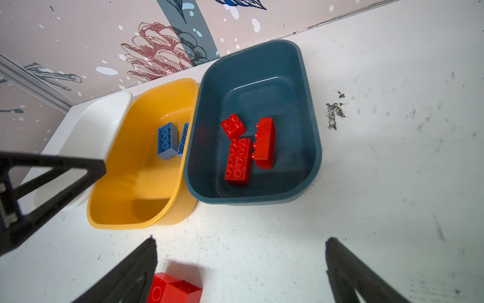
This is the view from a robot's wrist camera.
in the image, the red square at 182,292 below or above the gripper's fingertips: Below.
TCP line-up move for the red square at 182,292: Left 6.4 cm, down 12.8 cm.
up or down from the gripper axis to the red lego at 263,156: Down.
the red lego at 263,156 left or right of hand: Right.
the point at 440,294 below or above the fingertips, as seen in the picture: Below.
